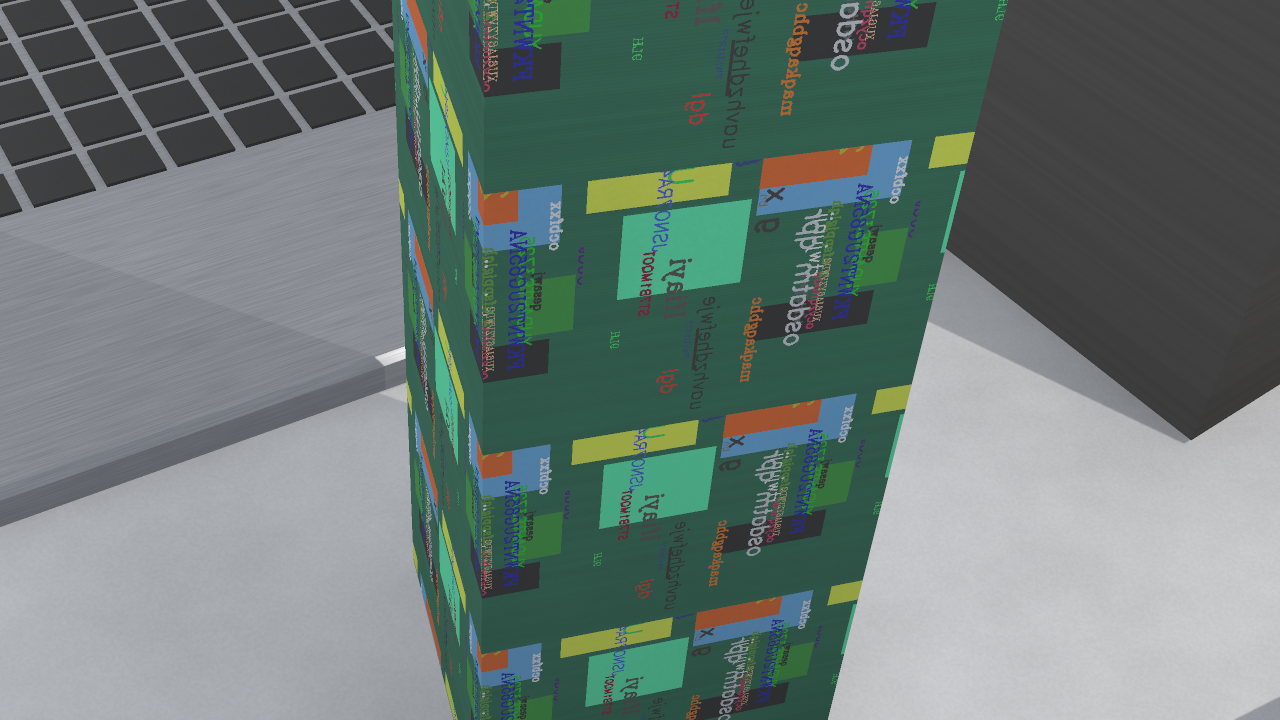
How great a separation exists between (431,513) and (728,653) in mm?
64

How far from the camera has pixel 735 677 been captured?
0.322 metres

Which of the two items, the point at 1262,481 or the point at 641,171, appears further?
the point at 1262,481

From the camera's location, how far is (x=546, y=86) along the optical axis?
0.215 meters

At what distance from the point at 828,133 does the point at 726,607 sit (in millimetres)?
104

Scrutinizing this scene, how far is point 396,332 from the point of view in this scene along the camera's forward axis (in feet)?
1.362

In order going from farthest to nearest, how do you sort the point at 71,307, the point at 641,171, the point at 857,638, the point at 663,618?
the point at 71,307, the point at 857,638, the point at 663,618, the point at 641,171

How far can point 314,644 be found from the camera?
36.3 cm

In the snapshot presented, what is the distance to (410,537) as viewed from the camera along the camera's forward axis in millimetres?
385

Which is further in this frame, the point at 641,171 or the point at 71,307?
the point at 71,307

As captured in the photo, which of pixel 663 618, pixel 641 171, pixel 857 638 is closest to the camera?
pixel 641 171

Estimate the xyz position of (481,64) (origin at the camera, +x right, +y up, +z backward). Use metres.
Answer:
(-0.020, 0.036, -0.212)

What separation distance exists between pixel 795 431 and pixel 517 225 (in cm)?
6.9

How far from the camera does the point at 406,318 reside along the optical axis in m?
0.326

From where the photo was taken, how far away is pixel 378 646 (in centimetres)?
36.4

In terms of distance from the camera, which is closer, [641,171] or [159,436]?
[641,171]

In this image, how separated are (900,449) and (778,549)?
4.89 inches

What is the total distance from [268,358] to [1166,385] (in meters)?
0.217

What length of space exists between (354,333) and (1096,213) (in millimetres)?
182

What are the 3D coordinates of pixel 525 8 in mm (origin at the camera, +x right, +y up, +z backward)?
(-14, 42, -206)

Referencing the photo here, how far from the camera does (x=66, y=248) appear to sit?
0.429m

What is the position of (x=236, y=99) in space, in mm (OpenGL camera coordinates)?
(-112, 72, -476)

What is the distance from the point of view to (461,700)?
0.333 metres
